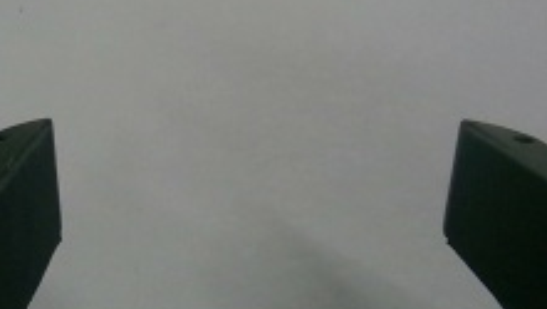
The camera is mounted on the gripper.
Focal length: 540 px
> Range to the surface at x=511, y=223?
The camera is 8.9 centimeters from the surface at x=511, y=223.
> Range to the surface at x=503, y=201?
The camera is 9.1 centimeters from the surface at x=503, y=201.
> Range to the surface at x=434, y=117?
The camera is 16.4 centimeters from the surface at x=434, y=117.
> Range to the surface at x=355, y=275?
The camera is 13.8 centimeters from the surface at x=355, y=275.
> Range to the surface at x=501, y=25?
The camera is 18.5 centimeters from the surface at x=501, y=25.
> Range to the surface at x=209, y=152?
The camera is 15.6 centimeters from the surface at x=209, y=152.
